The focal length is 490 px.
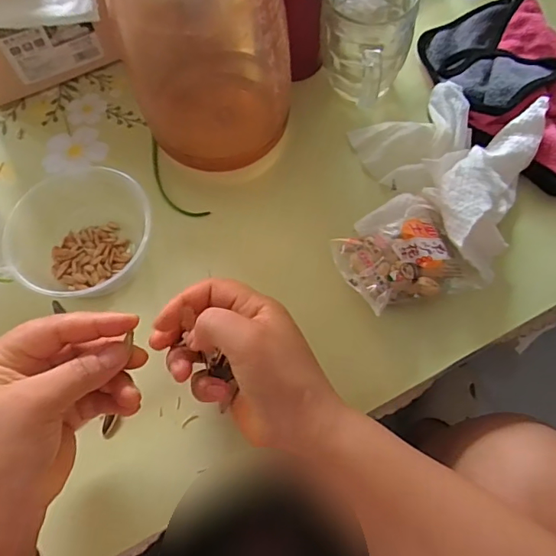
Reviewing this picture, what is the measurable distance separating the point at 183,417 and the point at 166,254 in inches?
5.21

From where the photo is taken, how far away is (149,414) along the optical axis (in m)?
0.348

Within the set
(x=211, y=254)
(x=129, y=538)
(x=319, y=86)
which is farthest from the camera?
(x=319, y=86)

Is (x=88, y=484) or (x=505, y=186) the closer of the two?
(x=88, y=484)

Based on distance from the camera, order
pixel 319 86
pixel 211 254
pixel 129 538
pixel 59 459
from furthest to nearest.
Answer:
pixel 319 86 → pixel 211 254 → pixel 129 538 → pixel 59 459

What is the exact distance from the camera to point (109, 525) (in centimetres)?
32.0

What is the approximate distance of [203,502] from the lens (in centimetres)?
53.3

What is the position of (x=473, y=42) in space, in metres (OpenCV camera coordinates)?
(0.183, -0.220, 0.458)

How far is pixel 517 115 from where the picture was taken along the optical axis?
1.310 ft

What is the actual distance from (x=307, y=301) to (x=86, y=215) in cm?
19.9

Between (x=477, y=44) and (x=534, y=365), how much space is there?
120.9cm

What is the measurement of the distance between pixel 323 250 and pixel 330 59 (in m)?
0.166

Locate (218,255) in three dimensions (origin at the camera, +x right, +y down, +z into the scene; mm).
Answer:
(-49, -19, 399)

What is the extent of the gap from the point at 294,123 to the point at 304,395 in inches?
10.82

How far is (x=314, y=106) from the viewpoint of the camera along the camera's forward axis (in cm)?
45.6

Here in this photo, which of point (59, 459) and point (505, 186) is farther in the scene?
point (505, 186)

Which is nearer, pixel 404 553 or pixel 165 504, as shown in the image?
pixel 404 553

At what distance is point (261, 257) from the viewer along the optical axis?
1.297 ft

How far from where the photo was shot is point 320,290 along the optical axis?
0.383 meters

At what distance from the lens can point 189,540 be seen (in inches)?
20.61

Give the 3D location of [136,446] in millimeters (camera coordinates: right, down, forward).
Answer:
(-99, 117, 339)

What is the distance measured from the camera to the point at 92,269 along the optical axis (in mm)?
388

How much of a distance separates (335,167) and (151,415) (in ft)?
0.829
